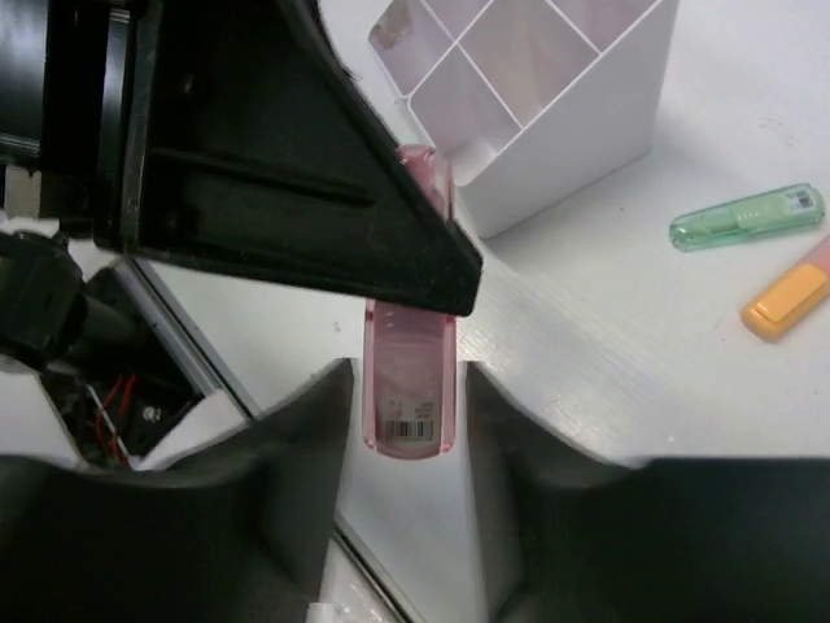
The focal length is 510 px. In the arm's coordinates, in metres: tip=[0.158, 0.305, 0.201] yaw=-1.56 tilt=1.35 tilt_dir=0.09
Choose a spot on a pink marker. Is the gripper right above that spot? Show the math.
Pink marker: at (407, 343)
Going straight down, the gripper lands at: (406, 373)
Offset right in the image ≈ 0.006 m
Offset up in the image ≈ 0.003 m
Image right, in the arm's axes = (cos(yaw), sin(yaw)) = (cos(-1.56), sin(-1.56)) = (0.011, -1.000)
Image up, in the arm's axes = (-sin(yaw), cos(yaw)) = (1.000, 0.011)
Move = offset right * image right + offset up * image up = 0.006 * (0.011, -1.000) + 0.003 * (1.000, 0.011) = (0.003, -0.006) m
Target = tip + move = (0.158, 0.305) + (0.003, -0.006) = (0.161, 0.299) m
Distance to move = sqrt(0.003^2 + (-0.006)^2) = 0.007 m
Lined up (within 0.02 m)? 0.007 < 0.02, so yes
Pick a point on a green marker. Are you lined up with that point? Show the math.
Green marker: at (794, 207)
Going straight down, the gripper lands at: (406, 373)
Offset right in the image ≈ 0.180 m
Offset up in the image ≈ 0.144 m
Image right, in the arm's axes = (cos(yaw), sin(yaw)) = (cos(-1.56), sin(-1.56)) = (0.011, -1.000)
Image up, in the arm's axes = (-sin(yaw), cos(yaw)) = (1.000, 0.011)
Move = offset right * image right + offset up * image up = 0.180 * (0.011, -1.000) + 0.144 * (1.000, 0.011) = (0.146, -0.178) m
Target = tip + move = (0.158, 0.305) + (0.146, -0.178) = (0.304, 0.127) m
Distance to move = sqrt(0.146^2 + (-0.178)^2) = 0.230 m
Lined up (within 0.02 m)? 0.230 >= 0.02, so no
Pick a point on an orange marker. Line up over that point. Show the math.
Orange marker: at (794, 295)
Going straight down, the gripper lands at: (406, 373)
Offset right in the image ≈ 0.163 m
Offset up in the image ≈ 0.084 m
Image right, in the arm's axes = (cos(yaw), sin(yaw)) = (cos(-1.56), sin(-1.56)) = (0.011, -1.000)
Image up, in the arm's axes = (-sin(yaw), cos(yaw)) = (1.000, 0.011)
Move = offset right * image right + offset up * image up = 0.163 * (0.011, -1.000) + 0.084 * (1.000, 0.011) = (0.086, -0.162) m
Target = tip + move = (0.158, 0.305) + (0.086, -0.162) = (0.244, 0.143) m
Distance to move = sqrt(0.086^2 + (-0.162)^2) = 0.183 m
Lined up to begin with (within 0.02 m)? 0.183 >= 0.02, so no
